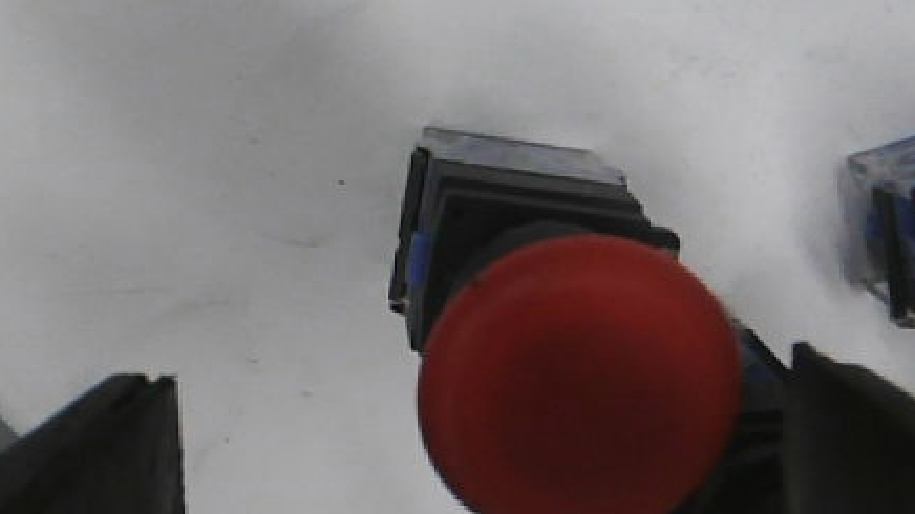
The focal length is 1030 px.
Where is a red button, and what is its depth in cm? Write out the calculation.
Position in the image: (580, 378)
Endpoints: (464, 502), (691, 275)
Apparent span = sqrt((691 - 464)**2 + (502 - 275)**2) = 321 px
Actual span ~ 3.8 cm
Distance = focal length * actual span / apparent span = 1030 * 3.8 / 321 = 12.2 cm
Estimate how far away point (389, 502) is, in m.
0.20
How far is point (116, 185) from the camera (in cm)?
18.2
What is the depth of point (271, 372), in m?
0.20
